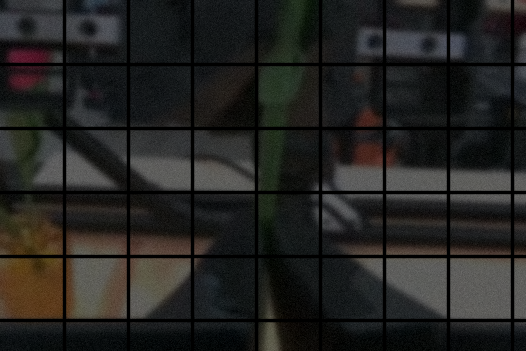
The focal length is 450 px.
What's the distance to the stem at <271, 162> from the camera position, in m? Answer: 0.100
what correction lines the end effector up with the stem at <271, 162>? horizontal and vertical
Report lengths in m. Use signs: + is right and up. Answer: [0.000, 0.018]
